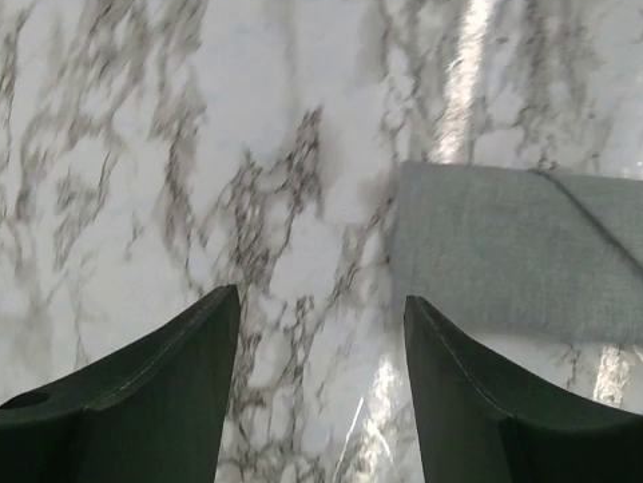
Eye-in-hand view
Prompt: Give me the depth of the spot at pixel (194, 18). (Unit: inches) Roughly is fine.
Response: I'd estimate 14 inches.

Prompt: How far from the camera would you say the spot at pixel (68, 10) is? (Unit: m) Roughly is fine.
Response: Looks like 0.40 metres.

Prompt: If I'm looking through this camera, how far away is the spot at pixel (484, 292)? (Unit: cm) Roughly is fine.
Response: Maybe 28 centimetres.

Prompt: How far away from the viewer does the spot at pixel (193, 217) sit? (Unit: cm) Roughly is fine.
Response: I'd say 36 centimetres.

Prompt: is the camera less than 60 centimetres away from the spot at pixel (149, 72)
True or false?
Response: True.

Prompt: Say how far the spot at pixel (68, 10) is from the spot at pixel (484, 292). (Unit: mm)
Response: Close to 361 millimetres.

